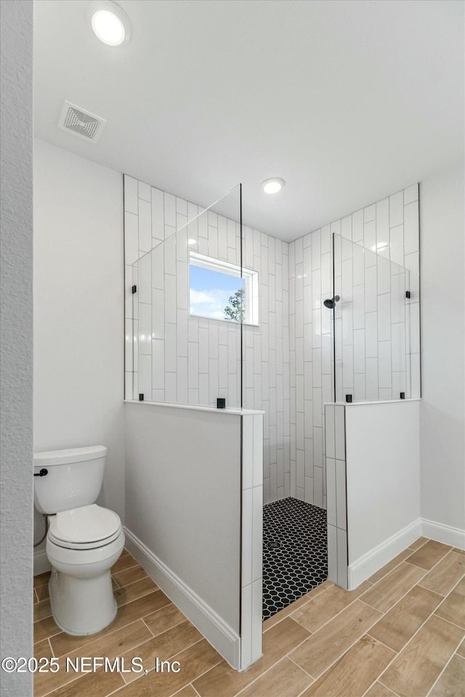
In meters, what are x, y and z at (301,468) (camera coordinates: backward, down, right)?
(-3.34, 1.14, 0.65)

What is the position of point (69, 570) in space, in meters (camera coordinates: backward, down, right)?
(-1.56, 0.98, -0.72)

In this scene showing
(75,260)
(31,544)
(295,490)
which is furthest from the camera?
(295,490)

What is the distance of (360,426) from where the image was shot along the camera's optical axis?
2029 millimetres

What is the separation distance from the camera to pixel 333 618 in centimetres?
166

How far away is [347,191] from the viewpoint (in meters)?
2.75

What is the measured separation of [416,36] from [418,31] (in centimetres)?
2

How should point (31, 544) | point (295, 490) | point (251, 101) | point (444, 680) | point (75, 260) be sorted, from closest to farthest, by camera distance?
point (31, 544), point (444, 680), point (251, 101), point (75, 260), point (295, 490)

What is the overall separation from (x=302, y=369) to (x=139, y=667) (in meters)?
2.54

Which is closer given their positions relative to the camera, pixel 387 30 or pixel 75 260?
pixel 387 30

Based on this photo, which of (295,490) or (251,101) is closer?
(251,101)

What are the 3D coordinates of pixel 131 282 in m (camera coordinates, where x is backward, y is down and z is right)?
(-2.51, -0.47, -0.72)

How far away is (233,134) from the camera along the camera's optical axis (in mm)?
2133

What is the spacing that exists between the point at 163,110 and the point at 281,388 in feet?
8.01

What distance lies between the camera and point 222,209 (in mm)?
1683

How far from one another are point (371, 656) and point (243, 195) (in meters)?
2.87

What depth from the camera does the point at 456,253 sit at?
8.00ft

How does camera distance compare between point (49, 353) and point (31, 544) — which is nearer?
point (31, 544)

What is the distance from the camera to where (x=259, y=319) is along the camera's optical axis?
3289mm

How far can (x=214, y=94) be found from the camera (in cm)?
184

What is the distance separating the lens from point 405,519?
2.39m

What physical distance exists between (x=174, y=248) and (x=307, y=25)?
1.15 metres

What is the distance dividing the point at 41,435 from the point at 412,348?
2.61 metres
